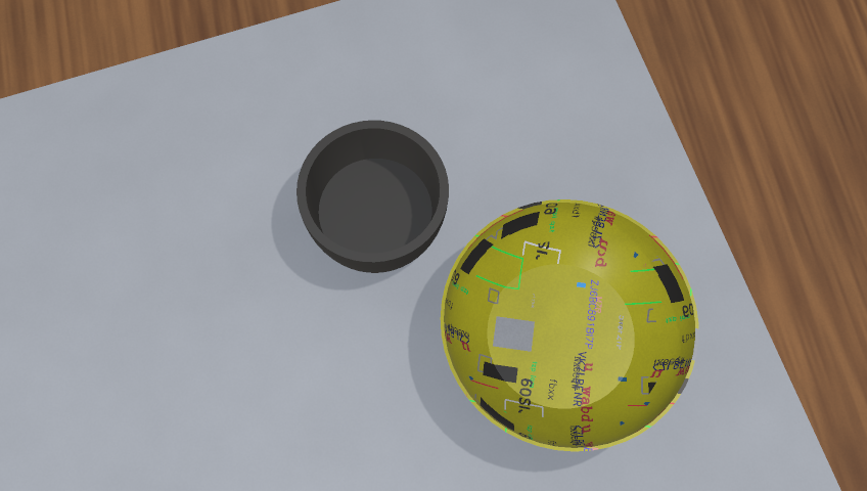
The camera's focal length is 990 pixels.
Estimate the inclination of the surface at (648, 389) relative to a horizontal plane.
About 48 degrees.
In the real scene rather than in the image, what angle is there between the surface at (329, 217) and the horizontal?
About 0 degrees.
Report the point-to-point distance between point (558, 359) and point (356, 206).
About 10.0 centimetres.
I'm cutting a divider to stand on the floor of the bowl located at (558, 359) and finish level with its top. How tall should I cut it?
About 2.3 centimetres.
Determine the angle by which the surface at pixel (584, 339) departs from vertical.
About 90 degrees.
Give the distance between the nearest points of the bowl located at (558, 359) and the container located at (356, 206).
About 1.3 centimetres.
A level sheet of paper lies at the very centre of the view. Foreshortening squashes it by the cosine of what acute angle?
About 18 degrees.
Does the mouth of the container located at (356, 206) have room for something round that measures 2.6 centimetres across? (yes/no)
Yes.
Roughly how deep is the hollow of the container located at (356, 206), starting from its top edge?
About 2.3 centimetres.
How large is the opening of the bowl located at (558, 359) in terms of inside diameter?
About 9.2 centimetres.
